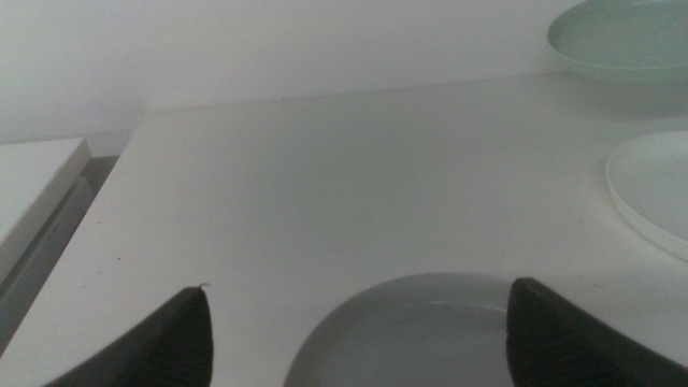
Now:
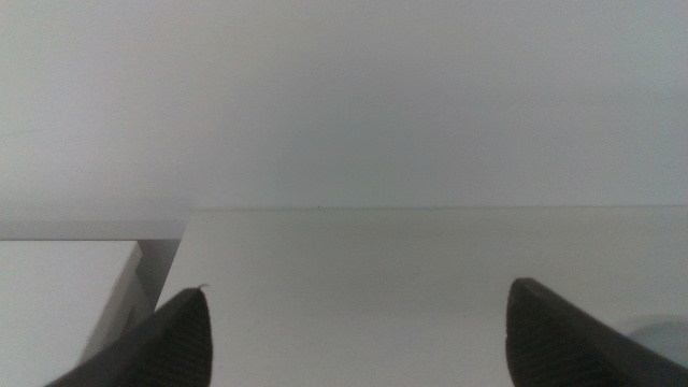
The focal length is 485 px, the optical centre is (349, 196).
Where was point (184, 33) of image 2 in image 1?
out of view
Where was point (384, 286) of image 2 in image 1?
[354, 146]
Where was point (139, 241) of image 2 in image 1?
[86, 161]
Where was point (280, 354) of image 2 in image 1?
[237, 205]
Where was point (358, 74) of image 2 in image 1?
out of view
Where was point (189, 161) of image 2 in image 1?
[132, 49]
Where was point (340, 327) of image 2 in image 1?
[306, 179]
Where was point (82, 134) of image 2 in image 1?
[13, 23]
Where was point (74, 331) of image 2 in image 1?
out of view
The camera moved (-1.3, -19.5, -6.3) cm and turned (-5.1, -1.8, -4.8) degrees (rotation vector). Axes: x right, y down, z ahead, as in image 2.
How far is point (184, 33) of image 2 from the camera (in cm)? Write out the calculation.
Same point in image 1: out of view, so can't triangulate
Depth by eye ≈ 52.4 cm
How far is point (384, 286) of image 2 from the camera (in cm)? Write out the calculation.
Same point in image 1: (354, 146)
Lens distortion: small
Corrected for the turn = (354, 146) rotated by (5.1, 1.8, 4.8) degrees = (375, 103)
Parallax in y = 103 - 286 = -183 px
Pixels from centre = 103 - 196 = -93 px
Depth = (focal length * move down - pixels from centre * move ahead) / parallax = (485 * (-19.5) - (-93) * (-6.3)) / (-183) = (-9457.5 - 585.9) / (-183) = -10043.4 / (-183) = 54.9 cm
